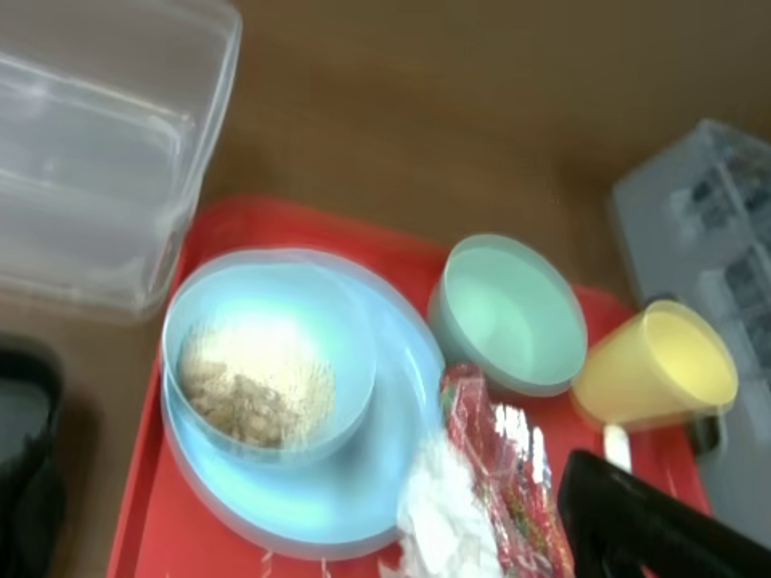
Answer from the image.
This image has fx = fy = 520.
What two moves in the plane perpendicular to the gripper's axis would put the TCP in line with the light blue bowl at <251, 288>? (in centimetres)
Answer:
Left 3.7 cm, down 7.1 cm.
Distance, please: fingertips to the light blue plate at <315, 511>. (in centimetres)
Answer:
About 21.9 cm.
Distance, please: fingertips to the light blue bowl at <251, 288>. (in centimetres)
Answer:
About 23.9 cm.
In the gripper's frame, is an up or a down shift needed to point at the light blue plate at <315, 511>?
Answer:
Down.
